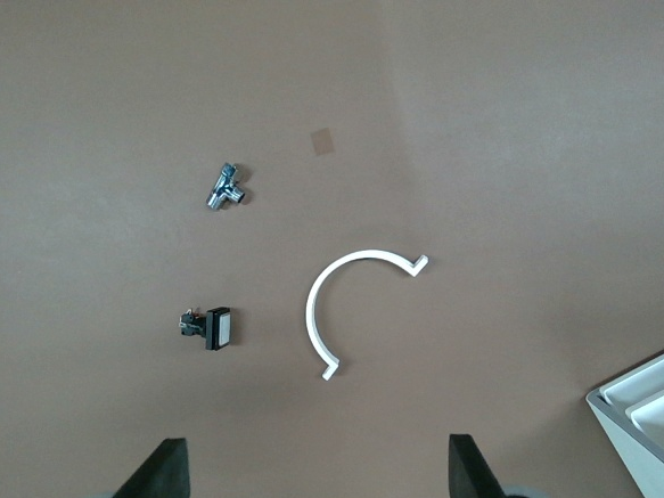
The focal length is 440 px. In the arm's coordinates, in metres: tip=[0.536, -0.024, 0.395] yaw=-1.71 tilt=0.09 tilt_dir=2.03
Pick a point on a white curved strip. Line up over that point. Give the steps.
White curved strip: at (312, 303)
Where the gripper would land: (363, 284)
Error right in the picture ≈ -0.062 m
Error up in the picture ≈ -0.021 m
Picture right, in the arm's axes = (cos(yaw), sin(yaw)) = (cos(-1.71), sin(-1.71)) = (-0.139, -0.990)
Picture up, in the arm's axes = (-sin(yaw), cos(yaw)) = (0.990, -0.139)
Move = error right × picture right + error up × picture up = -0.062 × (-0.139, -0.990) + (-0.021) × (0.990, -0.139) = (-0.012, 0.064) m
New position = tip + move = (0.536, -0.024) + (-0.012, 0.064) = (0.524, 0.040) m
Distance to move = √((-0.012)² + 0.064²) = 0.065 m
Lined up to begin with (within 0.02 m)? 0.065 ≥ 0.02, so no
